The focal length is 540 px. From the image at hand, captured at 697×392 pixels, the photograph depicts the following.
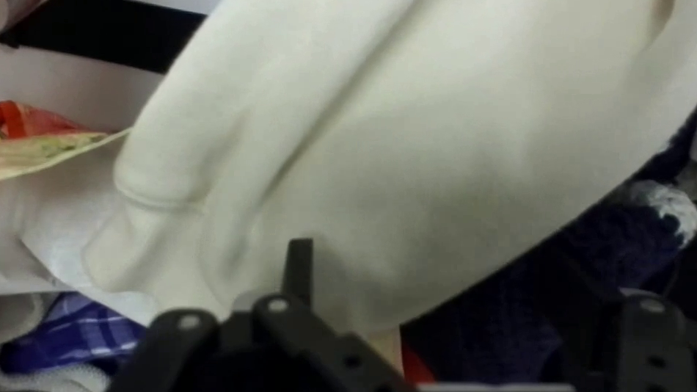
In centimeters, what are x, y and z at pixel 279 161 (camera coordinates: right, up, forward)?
(-2.1, 1.0, 16.4)

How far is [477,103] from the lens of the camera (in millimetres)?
159

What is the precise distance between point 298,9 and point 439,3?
0.135ft

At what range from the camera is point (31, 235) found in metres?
0.25

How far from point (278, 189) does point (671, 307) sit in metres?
0.11

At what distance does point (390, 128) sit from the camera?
161 millimetres

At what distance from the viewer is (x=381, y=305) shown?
172 mm

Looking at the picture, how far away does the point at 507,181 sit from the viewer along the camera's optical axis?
6.14 inches

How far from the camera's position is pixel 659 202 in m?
0.19

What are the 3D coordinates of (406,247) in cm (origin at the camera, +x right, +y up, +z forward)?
(1.8, -1.6, 16.4)

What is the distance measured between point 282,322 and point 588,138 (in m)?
0.10

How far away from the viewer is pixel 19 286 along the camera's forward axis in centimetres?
25.0

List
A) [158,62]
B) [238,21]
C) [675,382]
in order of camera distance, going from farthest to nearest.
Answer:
[158,62]
[238,21]
[675,382]

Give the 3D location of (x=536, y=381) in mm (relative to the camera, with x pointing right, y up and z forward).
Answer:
(95, -94, 275)

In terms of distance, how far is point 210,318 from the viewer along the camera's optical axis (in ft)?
0.37

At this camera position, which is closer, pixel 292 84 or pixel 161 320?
pixel 161 320

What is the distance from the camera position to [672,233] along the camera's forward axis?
18.8cm

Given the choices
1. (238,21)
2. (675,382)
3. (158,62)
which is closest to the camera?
(675,382)

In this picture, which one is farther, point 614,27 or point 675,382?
point 614,27

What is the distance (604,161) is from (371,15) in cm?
7.5

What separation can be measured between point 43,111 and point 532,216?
30.6cm

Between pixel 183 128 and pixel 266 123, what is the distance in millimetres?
25
